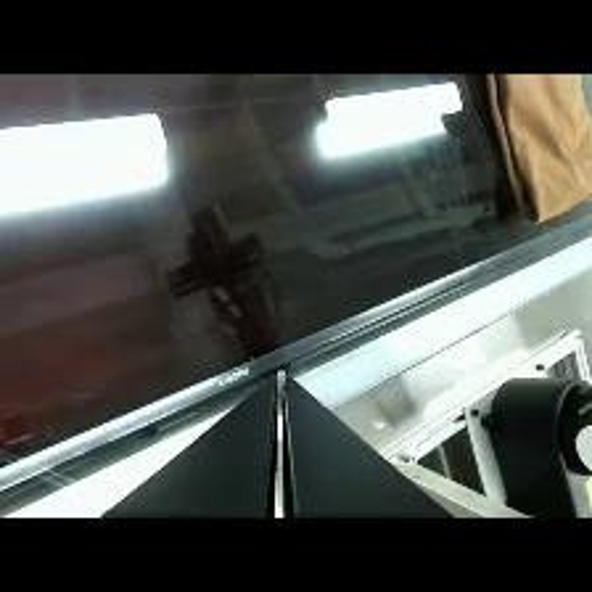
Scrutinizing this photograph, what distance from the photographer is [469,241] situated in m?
0.689

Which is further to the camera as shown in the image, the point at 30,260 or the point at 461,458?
the point at 461,458

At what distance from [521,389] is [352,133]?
30.2 centimetres

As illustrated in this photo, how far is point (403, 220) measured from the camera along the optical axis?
629 millimetres

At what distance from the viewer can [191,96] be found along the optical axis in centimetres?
49.5

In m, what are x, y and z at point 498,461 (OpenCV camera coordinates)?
(0.223, 0.156, 0.636)

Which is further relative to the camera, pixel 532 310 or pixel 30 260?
pixel 532 310

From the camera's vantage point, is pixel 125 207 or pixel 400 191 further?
pixel 400 191

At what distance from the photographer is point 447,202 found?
0.672 metres

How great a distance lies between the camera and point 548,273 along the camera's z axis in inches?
29.89

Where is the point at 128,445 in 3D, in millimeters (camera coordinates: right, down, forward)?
(-103, 97, 442)

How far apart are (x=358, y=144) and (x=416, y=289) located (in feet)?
0.505

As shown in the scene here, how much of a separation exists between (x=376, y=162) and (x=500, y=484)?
34.6 cm

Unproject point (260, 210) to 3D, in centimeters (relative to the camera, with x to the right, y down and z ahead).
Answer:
(-1.3, -8.0, 52.7)

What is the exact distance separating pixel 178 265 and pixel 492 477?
387mm

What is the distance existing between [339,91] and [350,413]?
0.296 m

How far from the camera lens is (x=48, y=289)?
0.420 meters

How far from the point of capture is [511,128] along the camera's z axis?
28.84 inches

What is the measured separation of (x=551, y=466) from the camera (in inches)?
23.02

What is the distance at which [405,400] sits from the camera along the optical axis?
593mm

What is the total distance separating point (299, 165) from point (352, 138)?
7.4 cm
